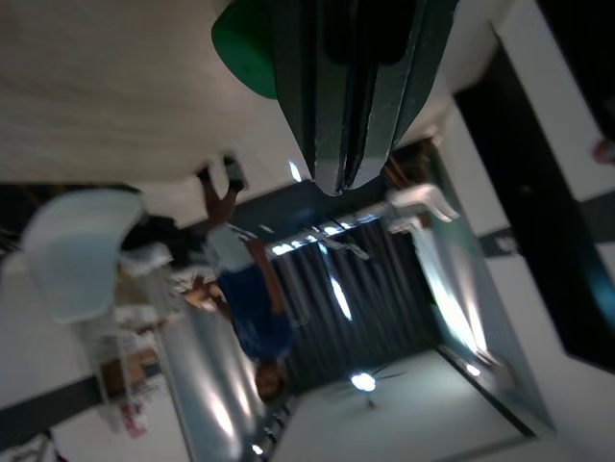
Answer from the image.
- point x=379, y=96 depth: 2.8 in
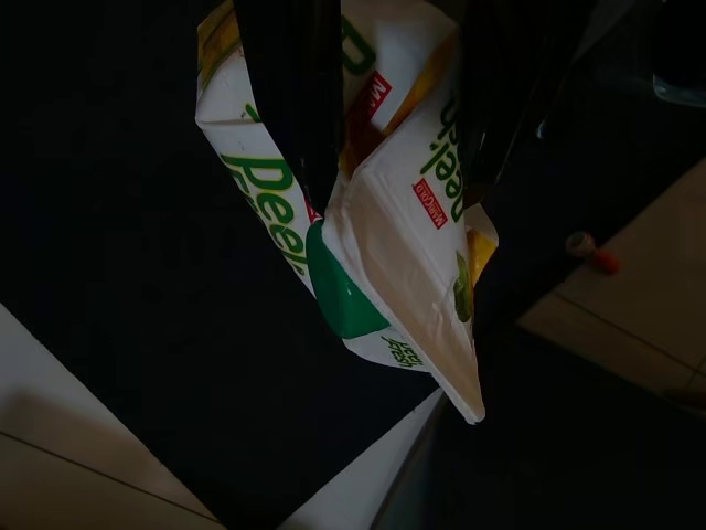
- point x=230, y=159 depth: 4.7 in
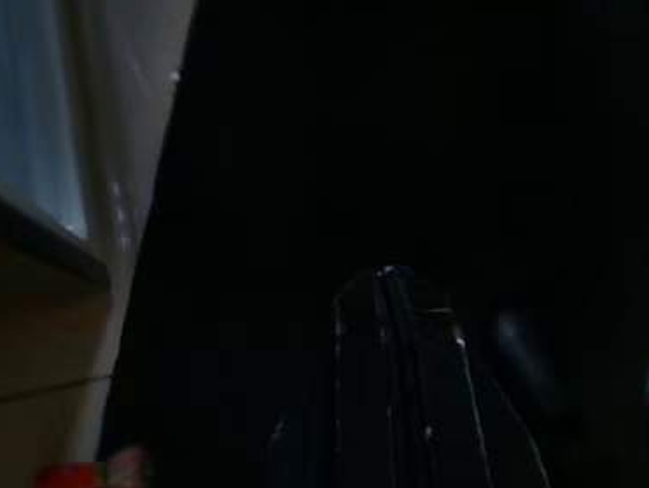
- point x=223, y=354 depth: 24.7 in
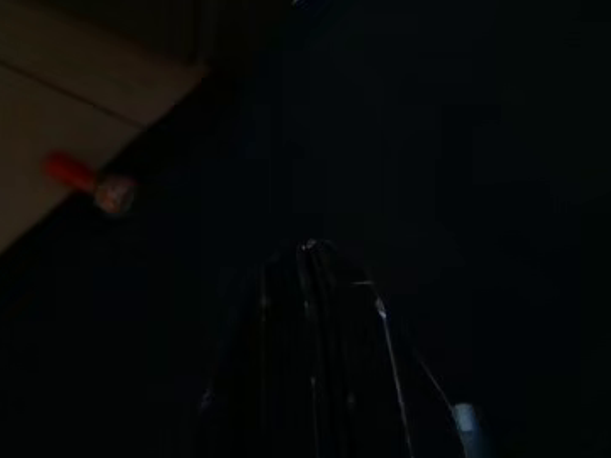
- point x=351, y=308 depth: 3.5 in
